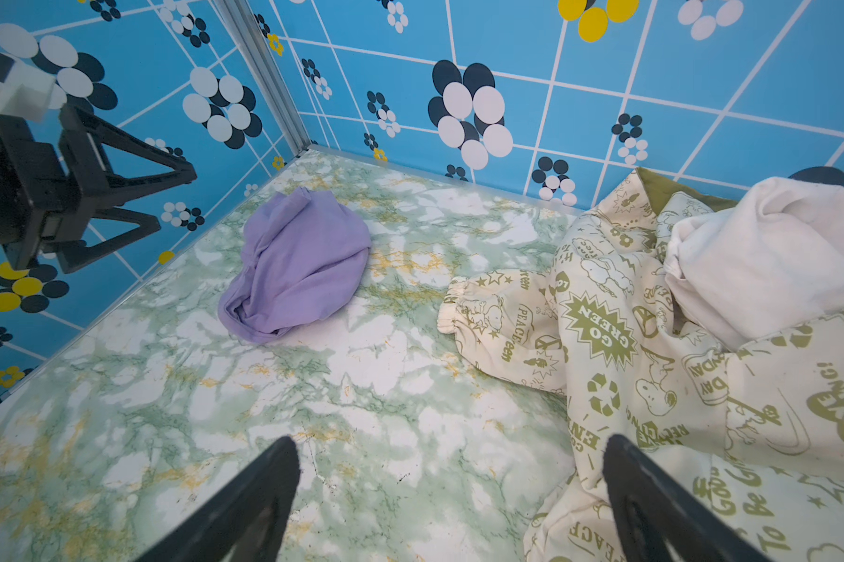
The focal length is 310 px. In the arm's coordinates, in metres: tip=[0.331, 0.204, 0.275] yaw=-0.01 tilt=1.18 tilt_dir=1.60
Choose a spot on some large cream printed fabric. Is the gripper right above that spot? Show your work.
Large cream printed fabric: at (753, 422)
Where the gripper would land: (469, 525)
Error right in the picture ≈ 0.213 m
Error up in the picture ≈ 0.045 m
Picture right, in the arm's axes = (cos(yaw), sin(yaw)) = (cos(-0.01), sin(-0.01)) = (1.000, -0.010)
Picture up, in the arm's axes = (-sin(yaw), cos(yaw)) = (0.010, 1.000)
Move = error right × picture right + error up × picture up = 0.213 × (1.000, -0.010) + 0.045 × (0.010, 1.000) = (0.213, 0.043) m
Target = tip + move = (0.331, 0.204) + (0.213, 0.043) = (0.544, 0.247) m
Length of the move = √(0.213² + 0.043²) = 0.217 m
Lined up (within 0.02 m)? 0.217 ≥ 0.02, so no
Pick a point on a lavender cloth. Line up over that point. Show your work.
Lavender cloth: at (303, 254)
Where the gripper would land: (469, 525)
Error right in the picture ≈ -0.218 m
Error up in the picture ≈ 0.291 m
Picture right, in the arm's axes = (cos(yaw), sin(yaw)) = (cos(-0.01), sin(-0.01)) = (1.000, -0.010)
Picture up, in the arm's axes = (-sin(yaw), cos(yaw)) = (0.010, 1.000)
Move = error right × picture right + error up × picture up = -0.218 × (1.000, -0.010) + 0.291 × (0.010, 1.000) = (-0.215, 0.293) m
Target = tip + move = (0.331, 0.204) + (-0.215, 0.293) = (0.116, 0.497) m
Length of the move = √((-0.215)² + 0.293²) = 0.363 m
Lined up to begin with (within 0.02 m)? 0.363 ≥ 0.02, so no
